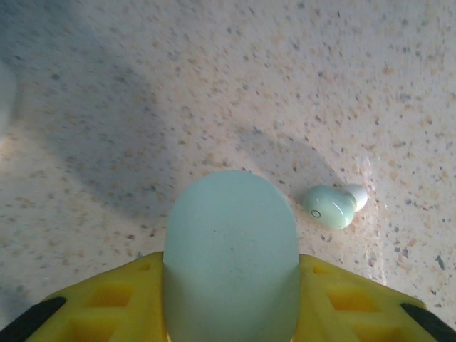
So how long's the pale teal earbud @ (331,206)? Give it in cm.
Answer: 2.5 cm.
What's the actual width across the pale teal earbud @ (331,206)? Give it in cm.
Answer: 1.7 cm.
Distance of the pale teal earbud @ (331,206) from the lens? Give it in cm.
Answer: 11.4 cm.
